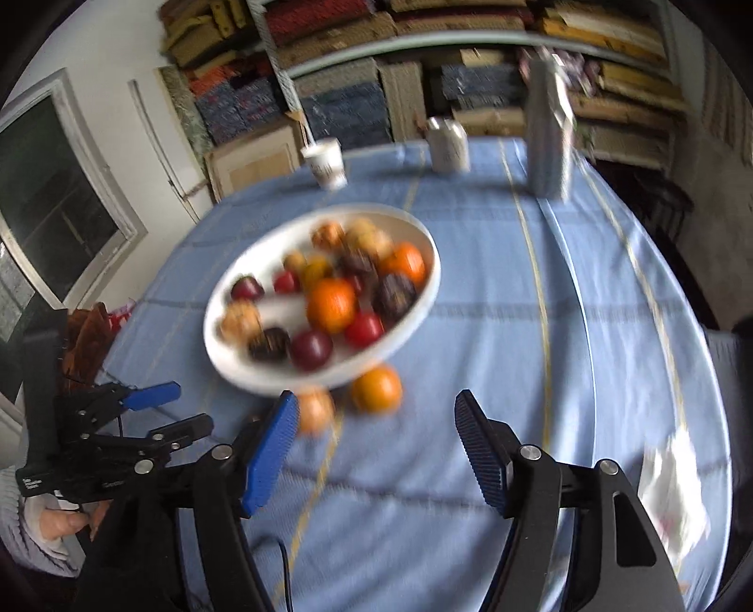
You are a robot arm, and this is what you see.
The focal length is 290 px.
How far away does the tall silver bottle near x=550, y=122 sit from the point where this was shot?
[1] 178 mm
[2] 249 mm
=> 2
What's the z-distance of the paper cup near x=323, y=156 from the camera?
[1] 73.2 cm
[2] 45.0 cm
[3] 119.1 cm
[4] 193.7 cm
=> 2
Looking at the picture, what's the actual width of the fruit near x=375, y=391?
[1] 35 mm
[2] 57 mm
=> 1
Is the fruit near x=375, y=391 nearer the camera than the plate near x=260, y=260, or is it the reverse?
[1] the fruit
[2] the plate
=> 1
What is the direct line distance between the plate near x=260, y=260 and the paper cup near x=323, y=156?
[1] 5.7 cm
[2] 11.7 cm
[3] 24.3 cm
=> 3
